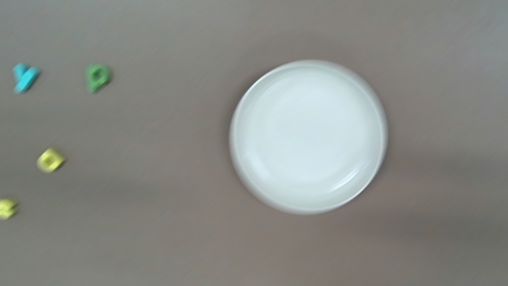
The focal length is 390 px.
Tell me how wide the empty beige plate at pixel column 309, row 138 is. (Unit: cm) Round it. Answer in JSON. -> {"value_cm": 20}
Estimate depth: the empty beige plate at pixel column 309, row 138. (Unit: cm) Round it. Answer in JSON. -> {"value_cm": 52}
